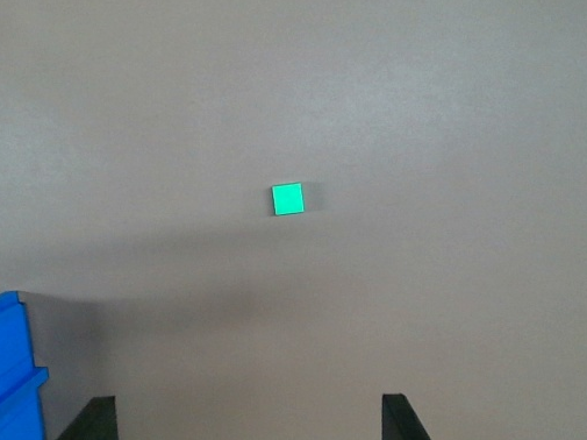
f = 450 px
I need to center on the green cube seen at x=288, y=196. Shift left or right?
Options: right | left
right
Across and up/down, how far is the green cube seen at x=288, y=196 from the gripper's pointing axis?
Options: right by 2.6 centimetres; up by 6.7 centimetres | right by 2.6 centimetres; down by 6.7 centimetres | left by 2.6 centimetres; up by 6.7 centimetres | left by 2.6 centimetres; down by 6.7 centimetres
right by 2.6 centimetres; up by 6.7 centimetres
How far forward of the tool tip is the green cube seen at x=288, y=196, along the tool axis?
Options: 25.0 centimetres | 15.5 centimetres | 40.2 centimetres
40.2 centimetres
